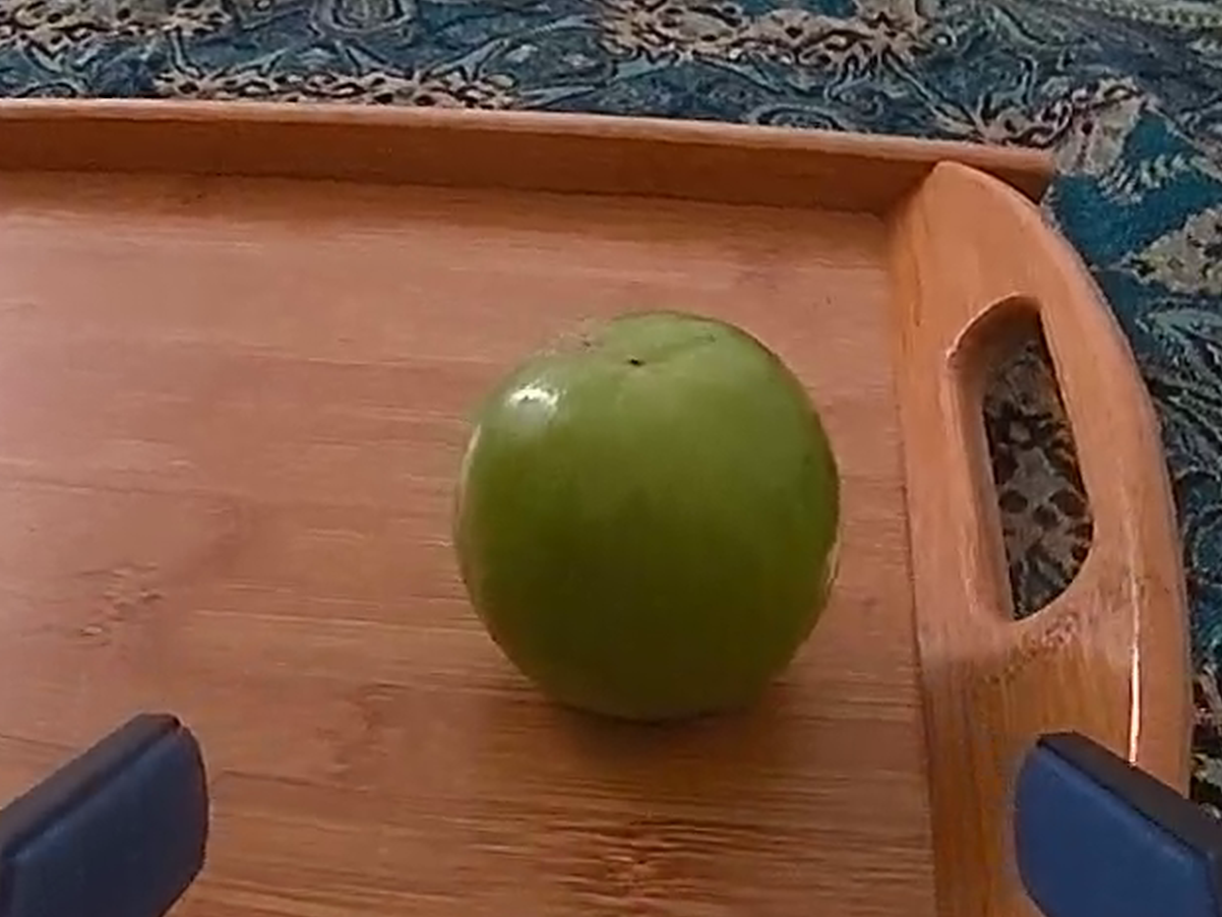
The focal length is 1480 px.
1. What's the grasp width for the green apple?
5.5 cm
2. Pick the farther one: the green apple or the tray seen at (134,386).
the tray
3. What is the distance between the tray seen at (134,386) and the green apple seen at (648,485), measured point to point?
14.0 cm
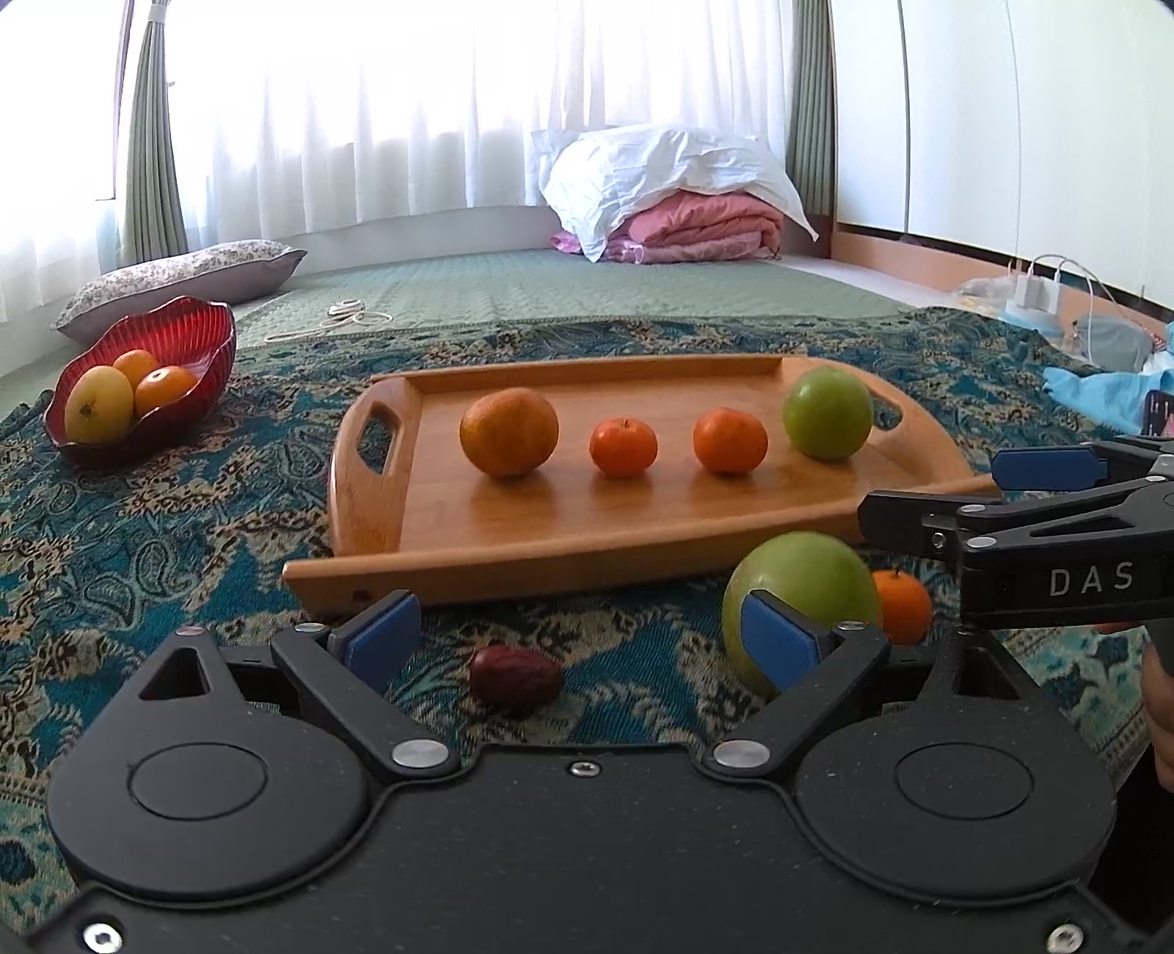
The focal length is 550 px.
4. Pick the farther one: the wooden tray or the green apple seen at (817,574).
the wooden tray
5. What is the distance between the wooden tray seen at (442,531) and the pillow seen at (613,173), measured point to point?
134.9 cm
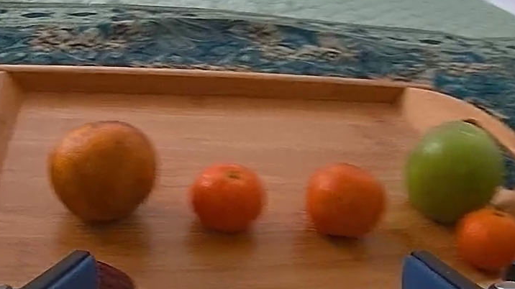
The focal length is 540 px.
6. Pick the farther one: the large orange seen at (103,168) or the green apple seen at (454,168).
the green apple
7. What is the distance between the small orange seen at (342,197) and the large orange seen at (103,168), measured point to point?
11.5 cm
